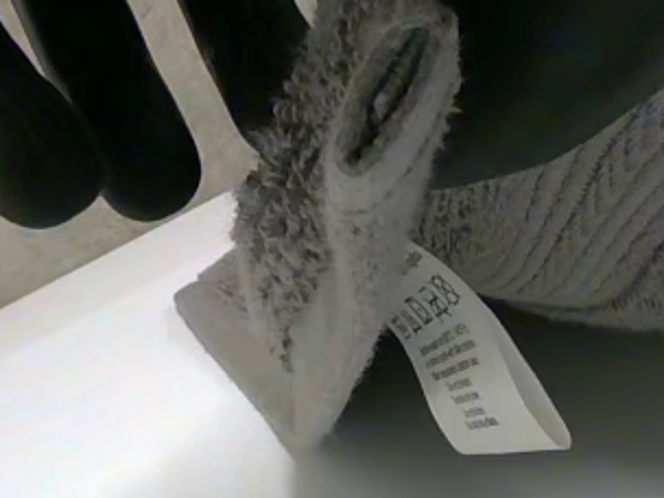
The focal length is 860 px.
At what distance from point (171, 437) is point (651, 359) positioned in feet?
0.560

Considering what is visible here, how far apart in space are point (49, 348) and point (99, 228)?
7.24 inches

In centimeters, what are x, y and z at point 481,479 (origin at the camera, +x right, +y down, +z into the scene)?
(3.6, 5.6, 21.0)

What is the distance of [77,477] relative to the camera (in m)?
0.314

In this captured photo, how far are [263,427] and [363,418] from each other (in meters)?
0.041

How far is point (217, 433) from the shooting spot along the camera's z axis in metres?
0.297

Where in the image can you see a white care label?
(468, 376)

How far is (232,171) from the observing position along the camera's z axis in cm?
67.7

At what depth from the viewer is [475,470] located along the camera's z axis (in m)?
0.215

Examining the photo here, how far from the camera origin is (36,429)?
0.380 m

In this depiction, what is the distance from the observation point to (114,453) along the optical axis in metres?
0.320

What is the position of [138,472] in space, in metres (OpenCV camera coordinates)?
(-0.067, 0.078, 0.295)

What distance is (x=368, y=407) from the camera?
266 millimetres

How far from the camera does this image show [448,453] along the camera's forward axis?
0.742 feet

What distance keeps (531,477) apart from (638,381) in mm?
38
